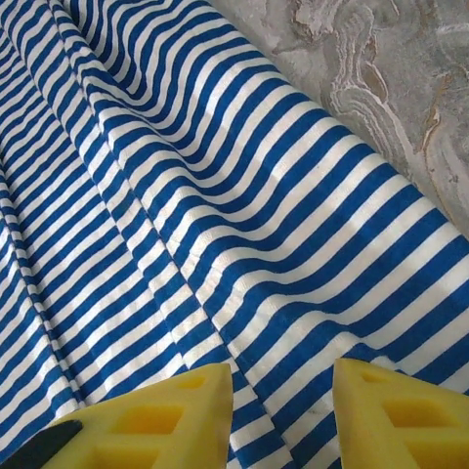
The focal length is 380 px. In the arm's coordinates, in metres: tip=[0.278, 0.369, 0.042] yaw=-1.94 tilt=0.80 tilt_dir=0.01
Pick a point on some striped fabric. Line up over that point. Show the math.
Striped fabric: at (172, 214)
Spot straight below the gripper: (297, 375)
Gap right in the picture: about -0.041 m
Gap up in the picture: about 0.051 m
Picture right, in the arm's axes = (cos(yaw), sin(yaw)) = (cos(-1.94), sin(-1.94)) = (-0.361, -0.933)
Picture up, in the arm's axes = (-sin(yaw), cos(yaw)) = (0.933, -0.361)
Move = gap right * picture right + gap up * picture up = -0.041 * (-0.361, -0.933) + 0.051 * (0.933, -0.361) = (0.062, 0.020) m
New position = tip + move = (0.278, 0.369) + (0.062, 0.020) = (0.340, 0.389) m
Length of the move = sqrt(0.062^2 + 0.020^2) = 0.065 m
Already lined up (within 0.02 m)? 0.065 >= 0.02, so no
